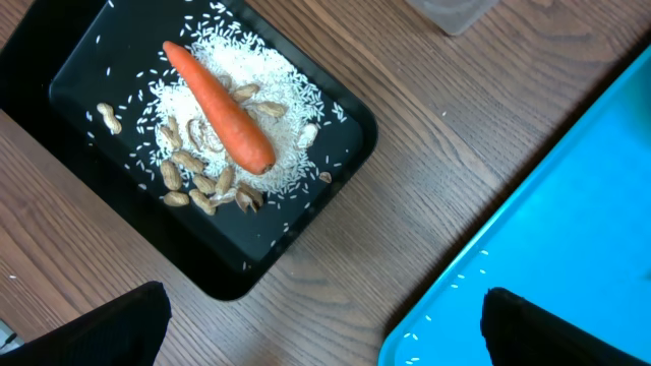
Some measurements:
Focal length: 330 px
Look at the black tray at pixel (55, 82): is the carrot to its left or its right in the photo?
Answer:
right
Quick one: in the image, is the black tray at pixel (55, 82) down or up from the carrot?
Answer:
up
